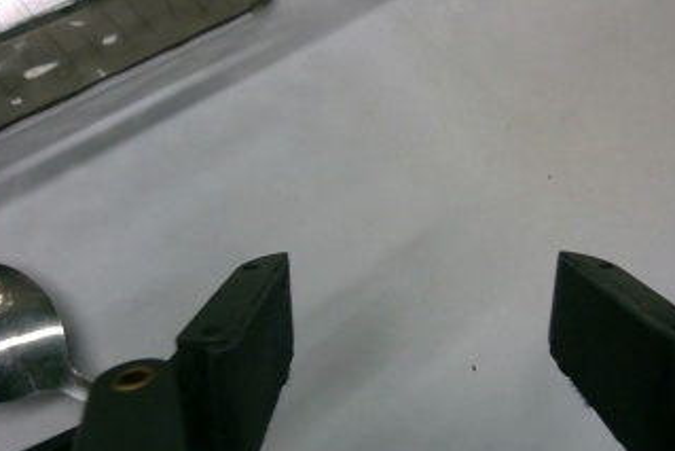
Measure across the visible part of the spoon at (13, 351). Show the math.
True size ≈ 3.7 cm
Edges: (13, 267), (13, 399)
Size in the image = 399 − 267 = 132 px
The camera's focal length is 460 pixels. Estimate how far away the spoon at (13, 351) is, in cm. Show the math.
Depth = focal length × true size / size in the image = 460 × 3.7 / 132 = 12.9 cm
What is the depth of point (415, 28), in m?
0.19
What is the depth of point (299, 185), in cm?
15.7
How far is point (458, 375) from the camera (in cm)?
14.3
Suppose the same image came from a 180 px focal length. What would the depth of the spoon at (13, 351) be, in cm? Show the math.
Depth = focal length × true size / size in the image = 180 × 3.7 / 132 = 5.0 cm
